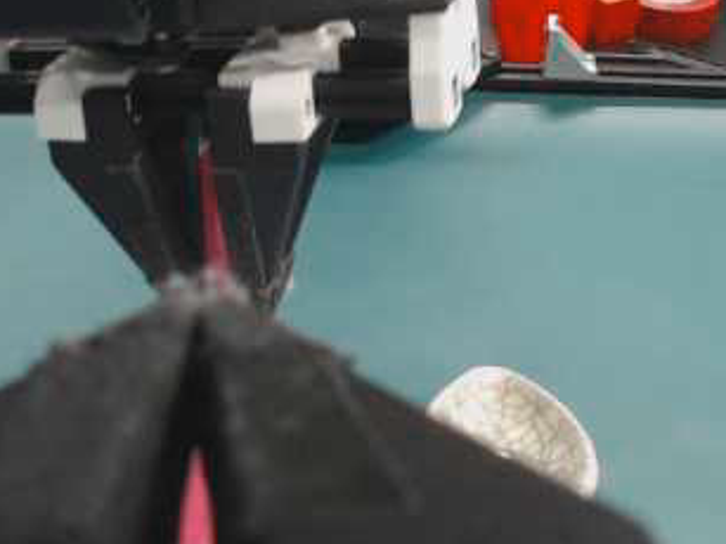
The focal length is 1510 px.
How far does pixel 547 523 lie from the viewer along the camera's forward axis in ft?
0.23

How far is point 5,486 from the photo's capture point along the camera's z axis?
0.236 feet

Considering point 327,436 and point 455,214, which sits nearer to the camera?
point 327,436

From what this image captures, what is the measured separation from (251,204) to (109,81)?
1.75 inches

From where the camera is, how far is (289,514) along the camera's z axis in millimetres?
70

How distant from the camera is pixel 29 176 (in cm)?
68.8

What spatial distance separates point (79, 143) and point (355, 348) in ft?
0.86

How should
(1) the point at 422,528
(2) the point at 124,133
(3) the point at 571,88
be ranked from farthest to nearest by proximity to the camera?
(3) the point at 571,88 → (2) the point at 124,133 → (1) the point at 422,528

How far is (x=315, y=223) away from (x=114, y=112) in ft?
1.08

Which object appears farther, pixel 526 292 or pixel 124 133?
pixel 526 292

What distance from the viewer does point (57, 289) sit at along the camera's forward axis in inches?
24.46

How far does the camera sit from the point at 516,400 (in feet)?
1.73

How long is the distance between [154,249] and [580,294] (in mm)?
304

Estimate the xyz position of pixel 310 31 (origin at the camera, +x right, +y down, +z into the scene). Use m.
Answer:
(-0.012, -0.055, 0.348)

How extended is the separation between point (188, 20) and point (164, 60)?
3.2cm

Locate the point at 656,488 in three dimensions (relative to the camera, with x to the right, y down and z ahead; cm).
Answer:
(10.4, 7.7, 55.2)

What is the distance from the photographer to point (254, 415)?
0.09m

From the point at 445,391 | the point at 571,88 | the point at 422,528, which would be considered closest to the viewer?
the point at 422,528

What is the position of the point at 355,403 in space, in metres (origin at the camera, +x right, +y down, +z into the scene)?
(0.000, 0.008, 0.087)

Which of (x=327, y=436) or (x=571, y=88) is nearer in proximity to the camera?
(x=327, y=436)

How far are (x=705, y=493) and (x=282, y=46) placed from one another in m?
0.28

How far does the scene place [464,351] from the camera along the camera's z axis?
0.60 metres

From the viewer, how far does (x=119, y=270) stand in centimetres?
63.4
